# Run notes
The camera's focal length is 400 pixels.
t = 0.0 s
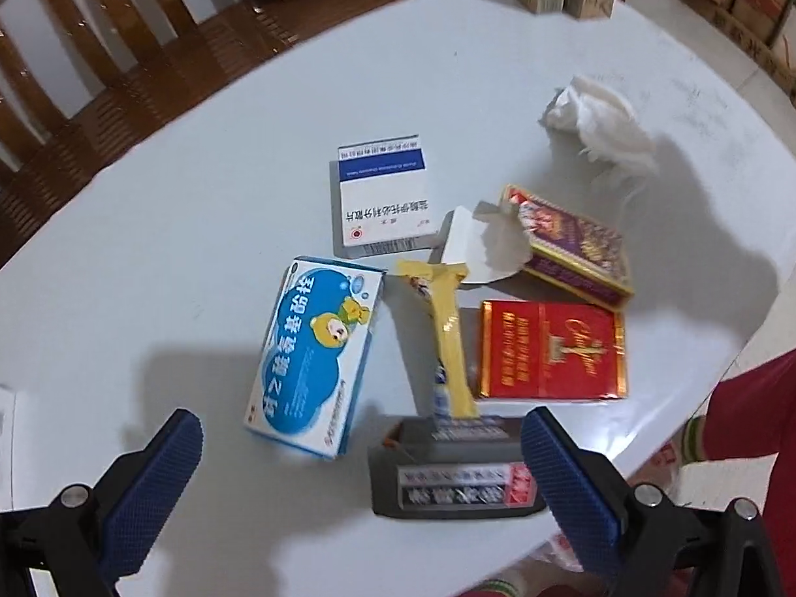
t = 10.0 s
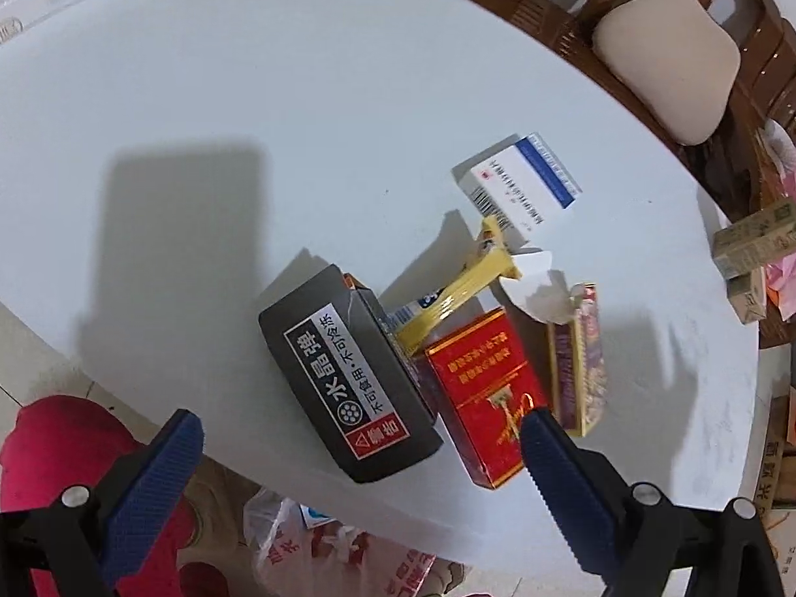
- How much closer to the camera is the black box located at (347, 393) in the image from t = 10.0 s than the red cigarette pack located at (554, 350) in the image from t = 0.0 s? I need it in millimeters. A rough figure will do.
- 27 mm
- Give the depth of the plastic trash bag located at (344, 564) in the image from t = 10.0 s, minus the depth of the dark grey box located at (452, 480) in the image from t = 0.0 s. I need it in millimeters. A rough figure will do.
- 382 mm
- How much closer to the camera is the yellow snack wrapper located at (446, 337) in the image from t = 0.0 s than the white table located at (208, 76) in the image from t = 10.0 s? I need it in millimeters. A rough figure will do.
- 40 mm
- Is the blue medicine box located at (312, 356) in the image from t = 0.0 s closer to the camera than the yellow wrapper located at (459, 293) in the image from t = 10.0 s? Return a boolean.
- false
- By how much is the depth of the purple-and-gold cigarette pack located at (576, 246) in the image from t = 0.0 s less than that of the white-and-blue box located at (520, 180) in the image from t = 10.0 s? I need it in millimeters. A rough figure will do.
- 50 mm
